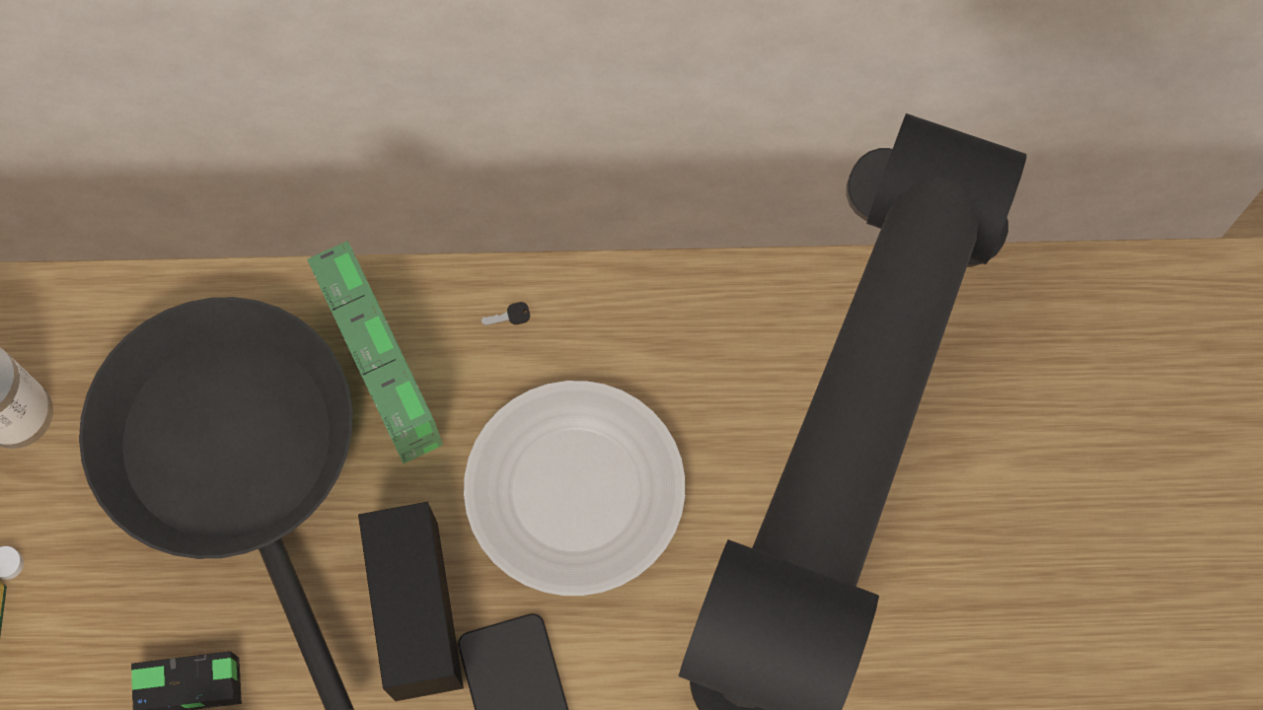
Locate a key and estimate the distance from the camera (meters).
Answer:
(510, 315), 1.624 meters

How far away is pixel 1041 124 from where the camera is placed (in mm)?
1838

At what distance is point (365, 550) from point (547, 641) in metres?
0.179

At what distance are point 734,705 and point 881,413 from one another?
1.908ft

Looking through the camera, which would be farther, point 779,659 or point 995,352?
point 995,352

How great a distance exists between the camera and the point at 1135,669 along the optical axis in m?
1.526

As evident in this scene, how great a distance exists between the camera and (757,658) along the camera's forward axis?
0.858m

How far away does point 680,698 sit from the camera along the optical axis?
59.72 inches

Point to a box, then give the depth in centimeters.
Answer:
(376, 352), 152.5 centimeters

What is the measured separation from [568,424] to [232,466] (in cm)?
30.3

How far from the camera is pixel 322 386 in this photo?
5.231 feet

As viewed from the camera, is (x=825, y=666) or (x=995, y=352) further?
(x=995, y=352)

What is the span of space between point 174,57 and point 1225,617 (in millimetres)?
1085

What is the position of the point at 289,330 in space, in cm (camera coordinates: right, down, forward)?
(-30.9, -2.2, 159.0)

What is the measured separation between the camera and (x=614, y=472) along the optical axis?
5.171 feet

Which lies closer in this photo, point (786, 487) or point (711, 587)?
point (711, 587)

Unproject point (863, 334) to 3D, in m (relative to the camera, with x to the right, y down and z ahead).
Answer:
(0.132, -0.012, 1.004)

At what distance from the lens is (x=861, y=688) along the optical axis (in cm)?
152.0

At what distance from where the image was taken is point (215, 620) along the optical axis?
5.045ft
